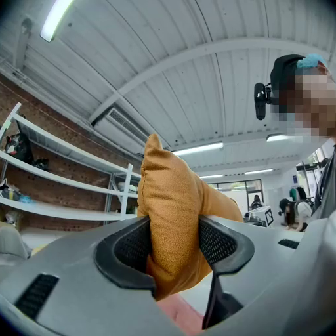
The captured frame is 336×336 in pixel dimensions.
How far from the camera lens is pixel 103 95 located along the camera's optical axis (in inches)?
48.68

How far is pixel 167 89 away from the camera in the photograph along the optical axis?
119.7 cm

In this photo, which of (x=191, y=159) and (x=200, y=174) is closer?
(x=191, y=159)

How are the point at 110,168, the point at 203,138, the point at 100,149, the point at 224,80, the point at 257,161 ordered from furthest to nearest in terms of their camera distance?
1. the point at 257,161
2. the point at 203,138
3. the point at 100,149
4. the point at 110,168
5. the point at 224,80

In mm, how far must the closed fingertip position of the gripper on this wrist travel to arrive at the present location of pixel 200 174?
3999

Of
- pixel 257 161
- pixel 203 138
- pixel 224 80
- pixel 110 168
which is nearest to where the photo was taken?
pixel 224 80

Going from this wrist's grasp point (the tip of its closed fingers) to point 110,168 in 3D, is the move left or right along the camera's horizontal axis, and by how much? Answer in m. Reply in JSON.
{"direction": "left", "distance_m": 0.994}

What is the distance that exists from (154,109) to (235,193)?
16.498ft

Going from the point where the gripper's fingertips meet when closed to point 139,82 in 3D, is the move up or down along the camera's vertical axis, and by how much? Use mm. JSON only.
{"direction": "up", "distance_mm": 1123}

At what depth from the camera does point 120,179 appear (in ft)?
7.019

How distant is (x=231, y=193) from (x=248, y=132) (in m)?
3.652

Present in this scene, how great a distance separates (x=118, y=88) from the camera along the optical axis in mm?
1162

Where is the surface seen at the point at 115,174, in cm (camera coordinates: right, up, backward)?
(-111.8, -14.9, -199.5)

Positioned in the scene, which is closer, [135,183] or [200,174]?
[135,183]

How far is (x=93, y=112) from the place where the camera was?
138.5 centimetres

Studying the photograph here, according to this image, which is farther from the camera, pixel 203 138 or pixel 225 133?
pixel 203 138

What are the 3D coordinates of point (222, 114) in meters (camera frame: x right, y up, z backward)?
(0.930, 0.924, -1.462)

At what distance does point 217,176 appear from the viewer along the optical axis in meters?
3.616

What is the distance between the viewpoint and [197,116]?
63.54 inches

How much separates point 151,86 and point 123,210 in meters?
1.945

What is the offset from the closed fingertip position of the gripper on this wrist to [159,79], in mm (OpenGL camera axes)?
(-124, 1227, -950)

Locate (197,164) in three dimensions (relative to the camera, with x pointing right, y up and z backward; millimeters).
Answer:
(1104, 134, -3585)

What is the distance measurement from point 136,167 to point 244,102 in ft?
9.035

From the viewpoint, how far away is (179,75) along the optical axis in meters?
0.990

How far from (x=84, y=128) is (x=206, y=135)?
251.0cm

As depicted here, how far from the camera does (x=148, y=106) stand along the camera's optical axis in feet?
4.922

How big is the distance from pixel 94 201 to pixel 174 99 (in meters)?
2.250
